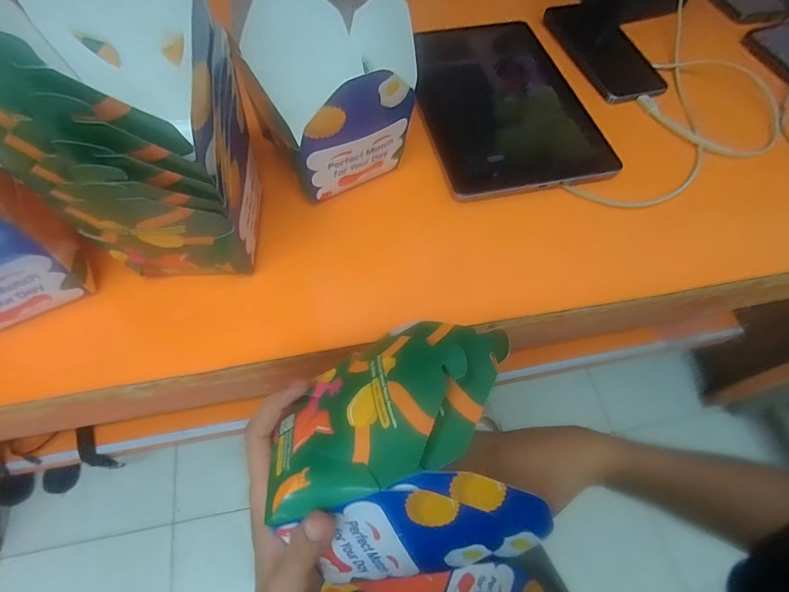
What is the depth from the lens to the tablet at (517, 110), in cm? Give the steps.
Edges: (415, 36), (620, 170)
Physical size across the line of sight ≈ 25.3 cm
Size in the image = √((620 − 415)² + (170 − 36)²) = 245 px
Focal length ≈ 400 px
Distance from the camera = focal length × physical size ÷ size in the image = 400 × 25.3 ÷ 245 = 41.3 cm
